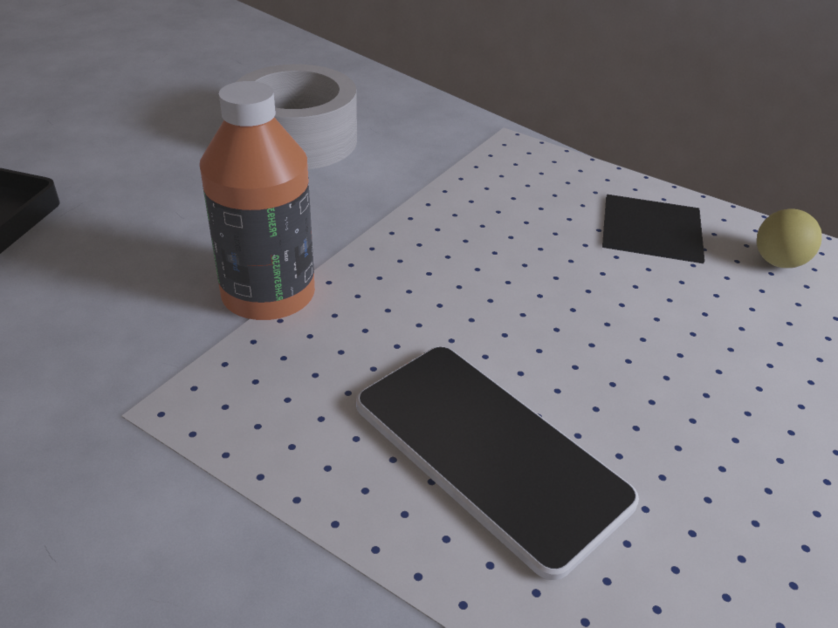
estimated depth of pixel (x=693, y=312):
0.523 m
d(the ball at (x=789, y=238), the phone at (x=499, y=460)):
0.283 m
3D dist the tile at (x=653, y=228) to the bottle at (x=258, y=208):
0.311 m
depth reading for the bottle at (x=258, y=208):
0.444 m
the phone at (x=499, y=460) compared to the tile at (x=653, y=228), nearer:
the phone
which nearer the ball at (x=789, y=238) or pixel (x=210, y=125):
the ball at (x=789, y=238)
